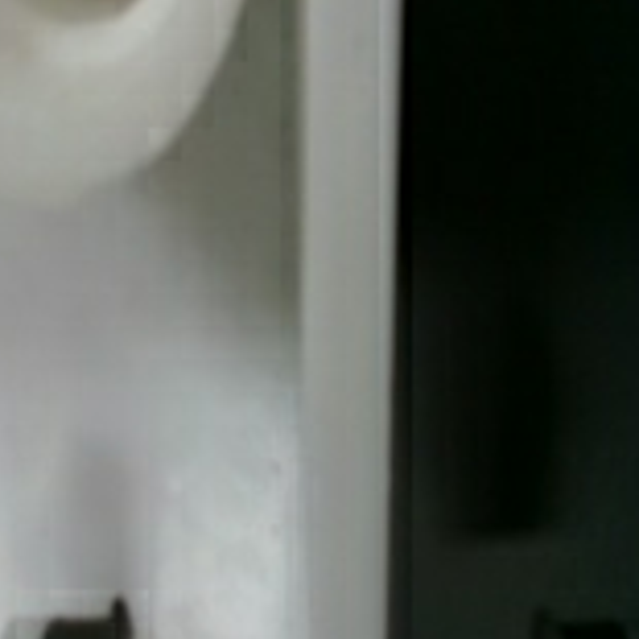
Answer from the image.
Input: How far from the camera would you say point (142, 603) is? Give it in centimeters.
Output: 9.2
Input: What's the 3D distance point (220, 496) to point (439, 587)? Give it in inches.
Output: 1.2
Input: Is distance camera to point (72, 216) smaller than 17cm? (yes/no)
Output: yes
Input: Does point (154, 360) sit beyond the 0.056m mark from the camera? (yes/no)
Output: yes
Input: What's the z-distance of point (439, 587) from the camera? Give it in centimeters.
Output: 9.3
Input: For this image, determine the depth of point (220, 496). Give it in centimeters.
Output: 9.0
